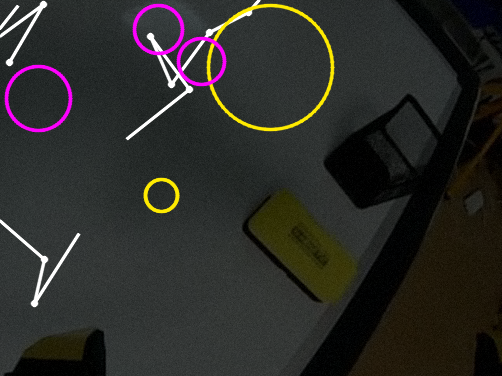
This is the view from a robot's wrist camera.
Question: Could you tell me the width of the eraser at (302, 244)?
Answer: about 5.2 cm

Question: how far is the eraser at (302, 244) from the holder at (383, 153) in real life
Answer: about 11.1 cm

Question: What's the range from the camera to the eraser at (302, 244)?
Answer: about 28.8 cm

